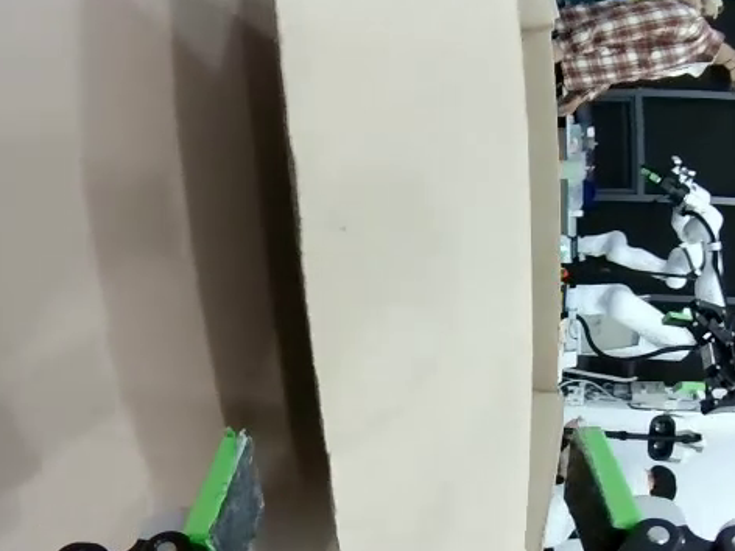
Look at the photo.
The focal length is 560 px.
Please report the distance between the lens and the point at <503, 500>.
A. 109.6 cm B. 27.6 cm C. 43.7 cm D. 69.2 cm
B
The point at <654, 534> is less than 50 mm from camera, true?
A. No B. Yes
A
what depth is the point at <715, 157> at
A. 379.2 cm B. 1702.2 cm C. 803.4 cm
A
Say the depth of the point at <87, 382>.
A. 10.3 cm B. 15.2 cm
B
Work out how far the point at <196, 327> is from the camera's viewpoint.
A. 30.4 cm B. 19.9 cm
B
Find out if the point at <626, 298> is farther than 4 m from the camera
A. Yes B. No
B
